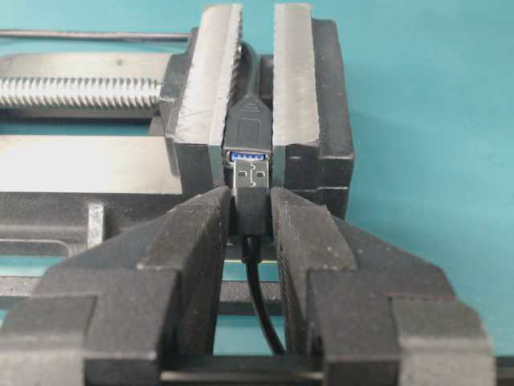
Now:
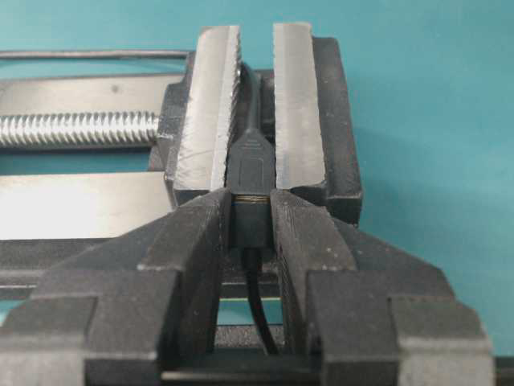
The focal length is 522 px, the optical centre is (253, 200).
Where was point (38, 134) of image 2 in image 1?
[44, 96]
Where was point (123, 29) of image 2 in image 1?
[128, 14]
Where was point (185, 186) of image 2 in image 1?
[185, 140]
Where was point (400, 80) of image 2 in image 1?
[395, 70]
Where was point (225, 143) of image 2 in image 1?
[224, 105]
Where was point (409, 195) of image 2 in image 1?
[400, 173]
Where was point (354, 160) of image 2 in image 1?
[347, 126]
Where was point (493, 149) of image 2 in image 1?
[482, 134]
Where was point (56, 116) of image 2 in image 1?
[62, 79]
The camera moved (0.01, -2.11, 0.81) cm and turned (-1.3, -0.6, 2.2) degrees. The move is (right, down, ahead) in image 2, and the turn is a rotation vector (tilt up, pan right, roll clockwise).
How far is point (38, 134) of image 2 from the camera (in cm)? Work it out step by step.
In image 1: (44, 96)
Lens distortion: small
Corrected for the turn = (44, 96) rotated by (1.3, 0.6, -2.2) degrees = (45, 92)
Disparity in y = 92 - 134 = -42 px
Pixels from centre = 92 - 200 = -108 px
Depth = (focal length × move down - pixels from centre × move ahead) / disparity = (522 × (-2.11) - (-108) × 0.81) / (-42) = (-1101.42 - (-87.48)) / (-42) = -1013.94 / (-42) = 24.1 cm
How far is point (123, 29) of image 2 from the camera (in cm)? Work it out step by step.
In image 1: (128, 14)
Lens distortion: small
Corrected for the turn = (128, 14) rotated by (1.3, 0.6, -2.2) degrees = (125, 6)
Disparity in y = 6 - 29 = -23 px
Pixels from centre = 6 - 200 = -194 px
Depth = (focal length × move down - pixels from centre × move ahead) / disparity = (522 × (-2.11) - (-194) × 0.81) / (-23) = (-1101.42 - (-157.14)) / (-23) = -944.28 / (-23) = 41.1 cm
